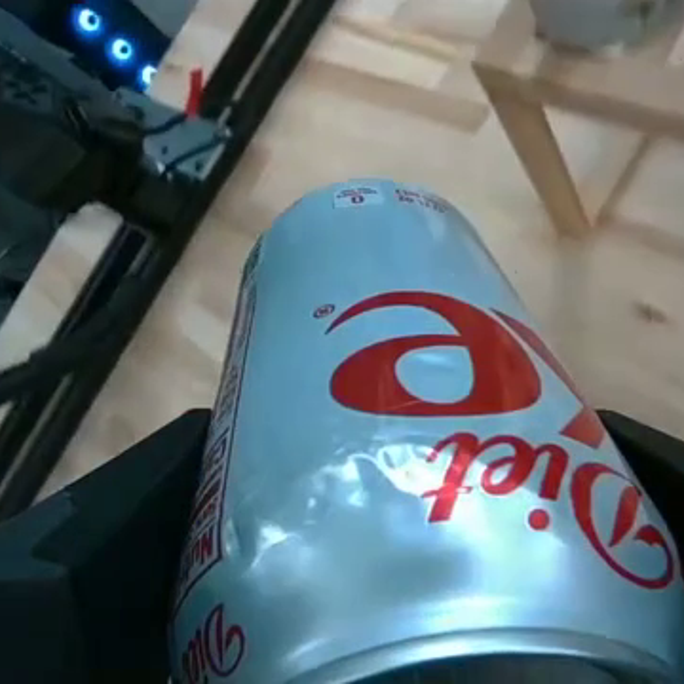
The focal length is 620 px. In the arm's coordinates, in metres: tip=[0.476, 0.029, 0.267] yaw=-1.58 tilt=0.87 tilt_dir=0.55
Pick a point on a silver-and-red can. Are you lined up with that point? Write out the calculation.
Silver-and-red can: at (432, 544)
Where the gripper would land if lowered straight down: (418, 441)
Error right in the image ≈ 0.021 m
Error up in the image ≈ -0.019 m
Image right, in the arm's axes = (cos(yaw), sin(yaw)) = (cos(-1.58), sin(-1.58)) = (-0.009, -1.000)
Image up, in the arm's axes = (-sin(yaw), cos(yaw)) = (1.000, -0.009)
Move = error right × image right + error up × image up = 0.021 × (-0.009, -1.000) + (-0.019) × (1.000, -0.009) = (-0.019, -0.021) m
Target = tip + move = (0.476, 0.029) + (-0.019, -0.021) = (0.457, 0.008) m
Distance to move = √((-0.019)² + (-0.021)²) = 0.028 m
Lined up (within 0.02 m)? 0.028 ≥ 0.02, so no
